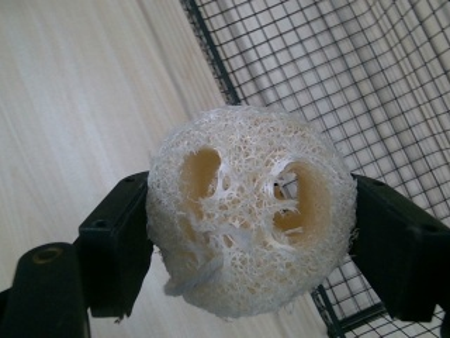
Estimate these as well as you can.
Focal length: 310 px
open gripper how much for the pale loofah sponge at (249, 231)? Tell me briefly.
To fit around the pale loofah sponge at (249, 231), the fingers should spread 5.8 cm.
Guess how far the pale loofah sponge at (249, 231) is from the lens. Tell me briefly.
Looking through the camera, the pale loofah sponge at (249, 231) is about 7.9 cm away.
